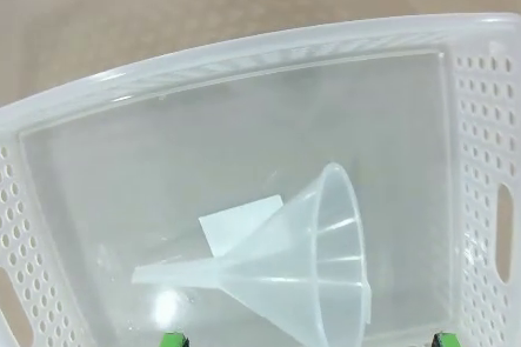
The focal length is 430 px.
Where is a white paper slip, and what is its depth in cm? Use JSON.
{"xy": [235, 226], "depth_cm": 25.3}
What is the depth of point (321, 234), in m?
0.26
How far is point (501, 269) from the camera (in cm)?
27.6
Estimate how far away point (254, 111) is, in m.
0.23
